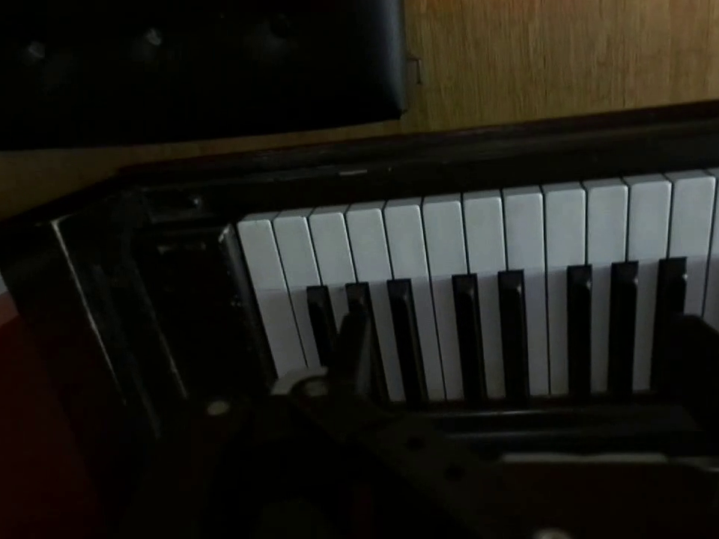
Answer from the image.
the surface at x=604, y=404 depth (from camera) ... 35 cm
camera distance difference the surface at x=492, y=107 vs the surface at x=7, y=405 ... 49 cm
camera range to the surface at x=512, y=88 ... 99 cm
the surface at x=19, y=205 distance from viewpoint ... 122 cm
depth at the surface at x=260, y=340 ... 38 cm
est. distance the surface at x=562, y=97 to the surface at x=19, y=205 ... 112 cm
